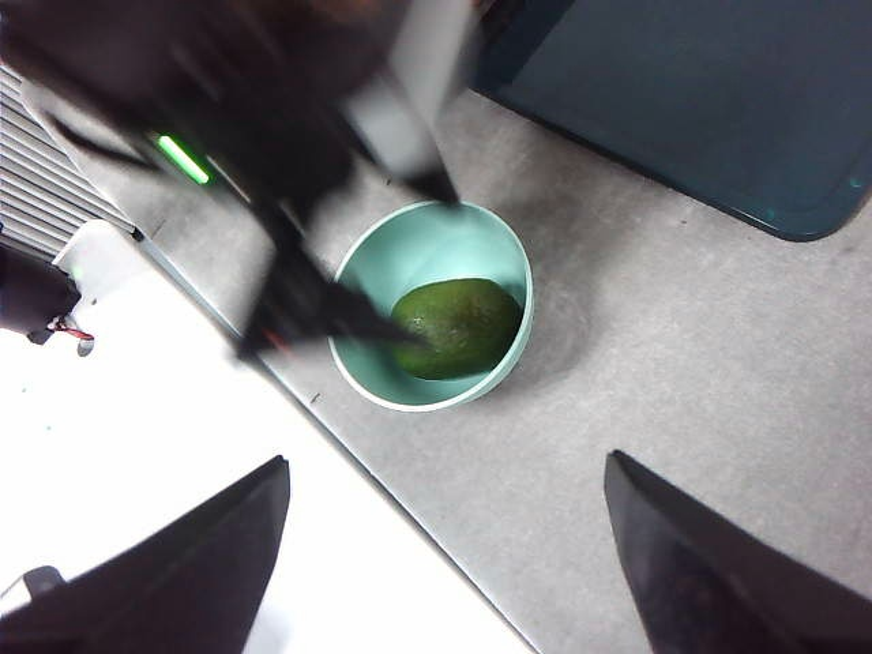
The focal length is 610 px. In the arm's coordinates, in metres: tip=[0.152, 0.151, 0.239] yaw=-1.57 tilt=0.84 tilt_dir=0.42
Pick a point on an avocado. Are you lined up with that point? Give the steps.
Avocado: at (468, 319)
Going straight down, the gripper lands at: (622, 532)
Offset right in the picture ≈ -0.059 m
Offset up in the picture ≈ 0.103 m
Picture right, in the arm's axes = (cos(yaw), sin(yaw)) = (cos(-1.57), sin(-1.57)) = (0.001, -1.000)
Picture up, in the arm's axes = (-sin(yaw), cos(yaw)) = (1.000, 0.001)
Move = offset right × picture right + offset up × picture up = -0.059 × (0.001, -1.000) + 0.103 × (1.000, 0.001) = (0.103, 0.059) m
Goal = tip + move = (0.152, 0.151) + (0.103, 0.059) = (0.255, 0.210) m
Distance to move = √(0.103² + 0.059²) = 0.119 m
Lined up (within 0.02 m)? 0.119 ≥ 0.02, so no
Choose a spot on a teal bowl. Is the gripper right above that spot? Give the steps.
Teal bowl: at (428, 241)
Going straight down, the gripper lands at: (622, 532)
Offset right in the picture ≈ -0.091 m
Offset up in the picture ≈ 0.163 m
Picture right, in the arm's axes = (cos(yaw), sin(yaw)) = (cos(-1.57), sin(-1.57)) = (0.001, -1.000)
Picture up, in the arm's axes = (-sin(yaw), cos(yaw)) = (1.000, 0.001)
Move = offset right × picture right + offset up × picture up = -0.091 × (0.001, -1.000) + 0.163 × (1.000, 0.001) = (0.163, 0.091) m
Goal = tip + move = (0.152, 0.151) + (0.163, 0.091) = (0.315, 0.242) m
Distance to move = √(0.163² + 0.091²) = 0.187 m
Lined up (within 0.02 m)? 0.187 ≥ 0.02, so no
